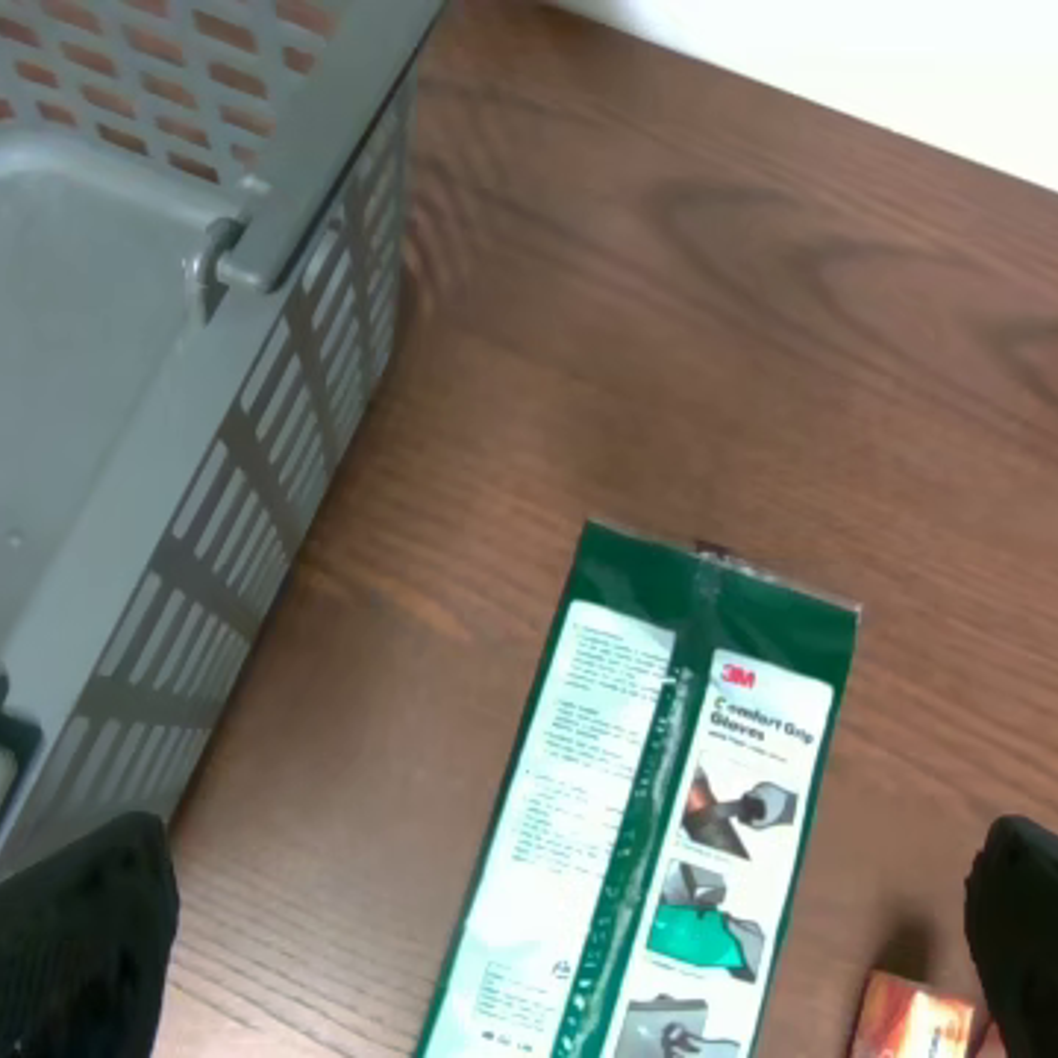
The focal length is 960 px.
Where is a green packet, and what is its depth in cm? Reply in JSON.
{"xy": [621, 930], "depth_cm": 40.4}
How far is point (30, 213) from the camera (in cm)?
45.1
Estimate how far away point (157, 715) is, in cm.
28.1
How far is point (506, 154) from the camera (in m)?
0.510
